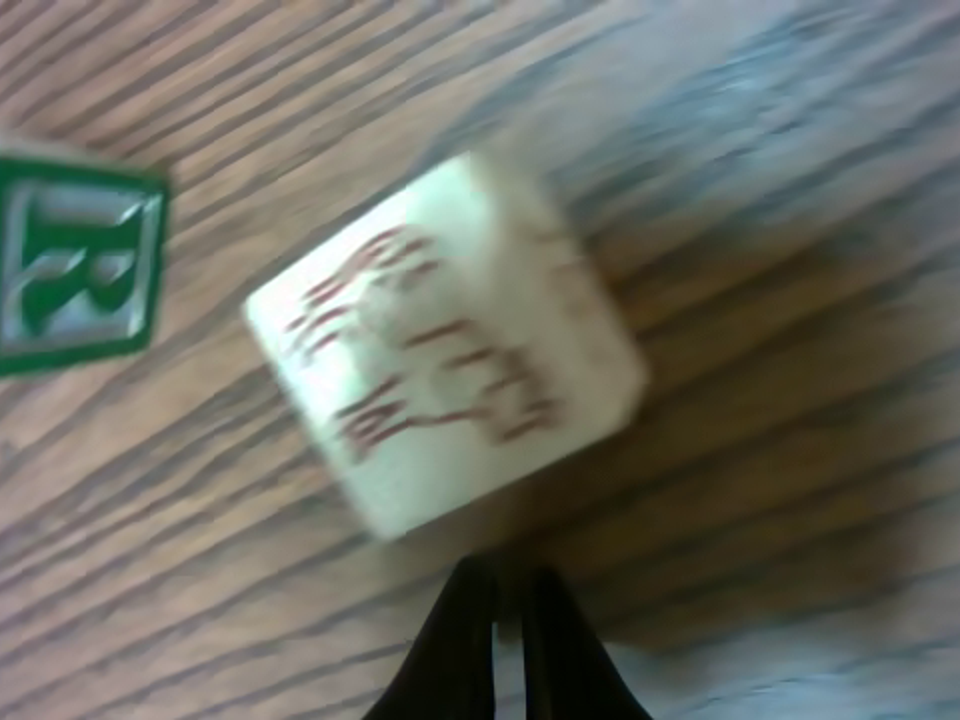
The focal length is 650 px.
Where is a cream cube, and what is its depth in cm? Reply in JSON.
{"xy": [451, 365], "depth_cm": 6.4}
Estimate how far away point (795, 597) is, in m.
0.088
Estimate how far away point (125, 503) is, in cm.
11.6
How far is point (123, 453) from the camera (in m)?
0.114
